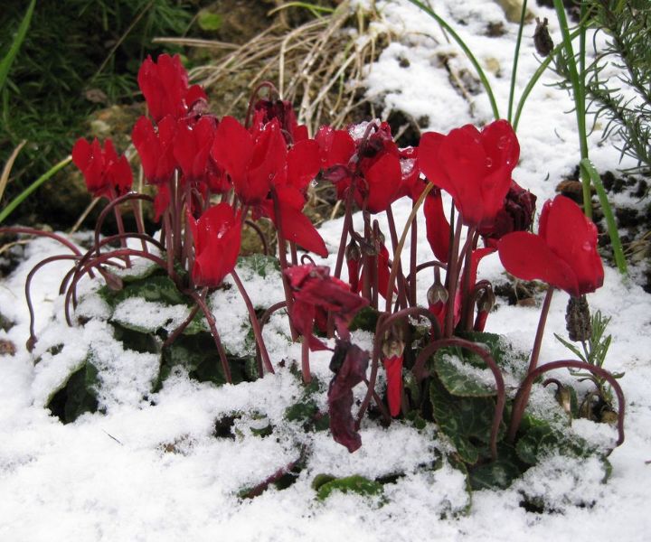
What is the distance between the thin green blade of grass at (607, 215) and the curved stem at (284, 261), measured point to point, in cm? Roughly is fine.
About 17 centimetres
Camera-wise, the thin green blade of grass at (607, 215) or the flower stem at (532, 369), which is closer?
The flower stem
Depth reading at point (238, 341), in cm? Roughly is fine.
About 46 centimetres
What's the z-distance of the curved stem at (284, 261) from the camera, in cm? Roughly is fine.
About 41 centimetres
